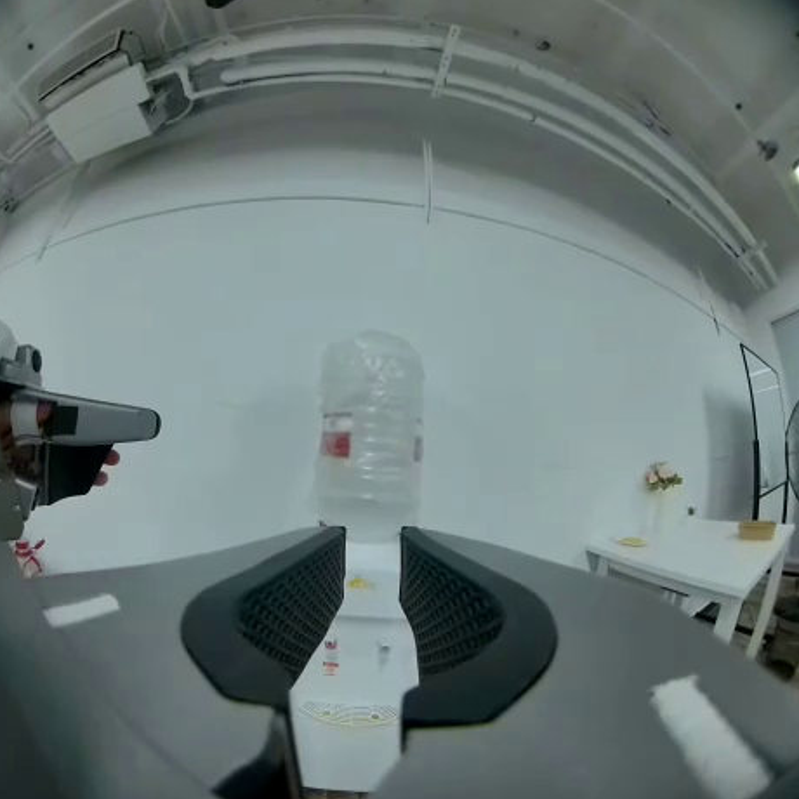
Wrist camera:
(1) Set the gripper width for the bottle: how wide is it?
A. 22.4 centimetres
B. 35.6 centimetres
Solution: A
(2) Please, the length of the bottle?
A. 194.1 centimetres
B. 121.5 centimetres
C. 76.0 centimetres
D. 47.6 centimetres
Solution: D
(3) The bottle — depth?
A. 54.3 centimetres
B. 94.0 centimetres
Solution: A
